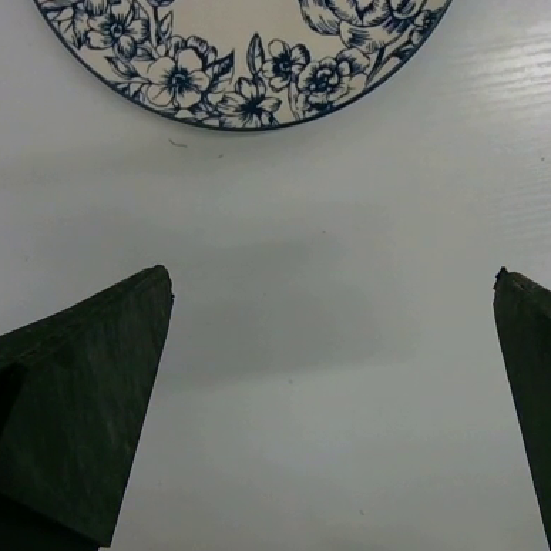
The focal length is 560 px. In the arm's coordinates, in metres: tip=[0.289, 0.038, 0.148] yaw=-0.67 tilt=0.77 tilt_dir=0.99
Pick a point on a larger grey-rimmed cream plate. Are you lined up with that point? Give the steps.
Larger grey-rimmed cream plate: pixel (235, 0)
Spot straight below the gripper: (366, 220)
Offset right in the image ~ -0.061 m
Offset up in the image ~ 0.110 m
Image right, in the arm's axes = (cos(yaw), sin(yaw)) = (cos(-0.67), sin(-0.67)) = (0.784, -0.621)
Image up, in the arm's axes = (-sin(yaw), cos(yaw)) = (0.621, 0.784)
Move = offset right * image right + offset up * image up = -0.061 * (0.784, -0.621) + 0.110 * (0.621, 0.784) = (0.020, 0.124) m
Target = tip + move = (0.289, 0.038) + (0.020, 0.124) = (0.309, 0.162) m
Distance to move = sqrt(0.020**2 + 0.124**2) = 0.126 m
Lined up (within 0.02 m)? 0.126 >= 0.02, so no
